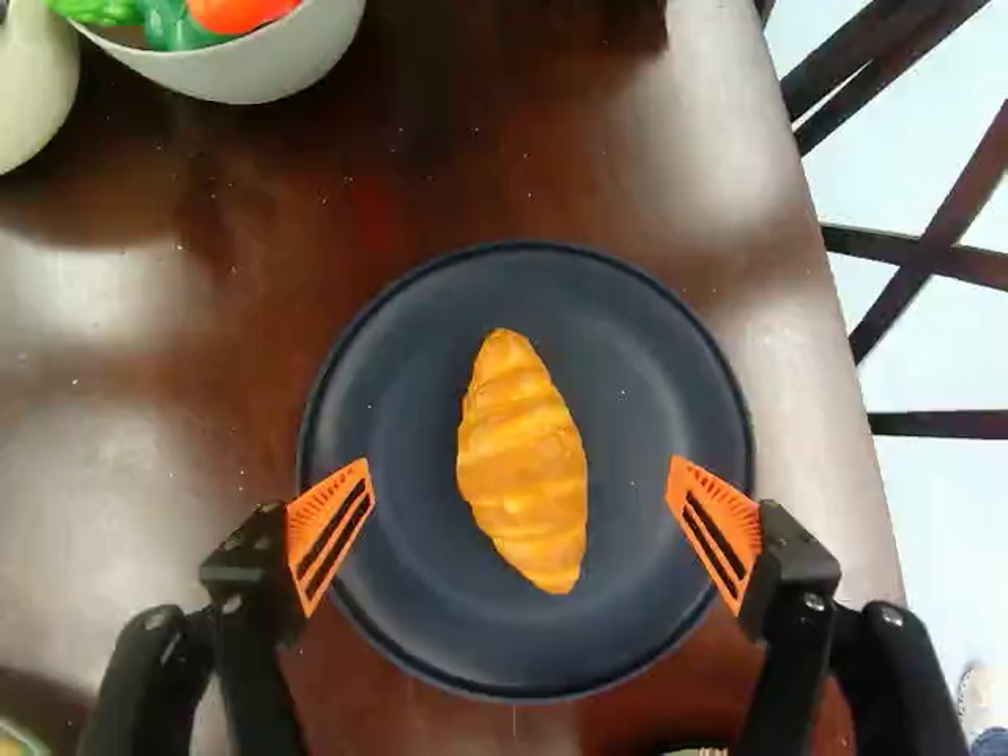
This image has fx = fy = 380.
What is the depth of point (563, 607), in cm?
22.0
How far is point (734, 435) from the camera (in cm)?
22.0
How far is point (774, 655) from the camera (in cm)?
9.1
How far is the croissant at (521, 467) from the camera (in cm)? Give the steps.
Real span ≈ 12.5 cm
Endpoints: (521, 334), (521, 574)
Span in pixels = 574 - 334 = 240 px
Distance = focal length × real span / span in pixels = 380 × 12.5 / 240 = 19.8 cm
